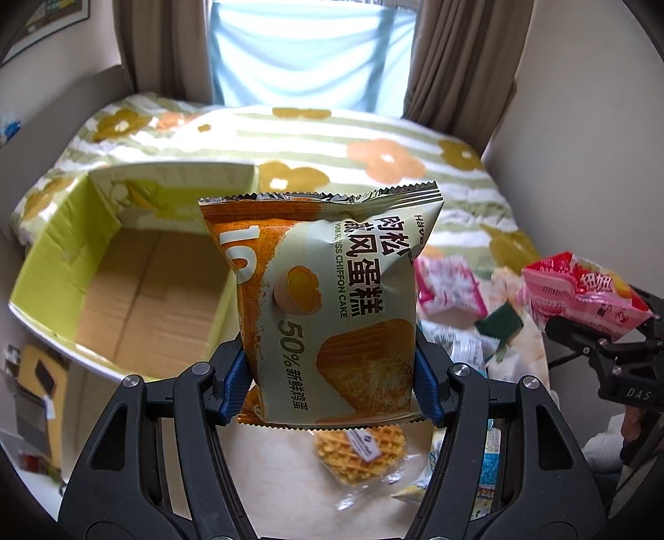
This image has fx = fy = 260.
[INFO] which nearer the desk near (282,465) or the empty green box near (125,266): desk
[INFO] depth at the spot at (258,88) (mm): 1098
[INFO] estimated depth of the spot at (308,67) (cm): 103
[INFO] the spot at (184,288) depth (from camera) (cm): 30
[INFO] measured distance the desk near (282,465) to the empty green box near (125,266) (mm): 355
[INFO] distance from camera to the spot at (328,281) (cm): 8
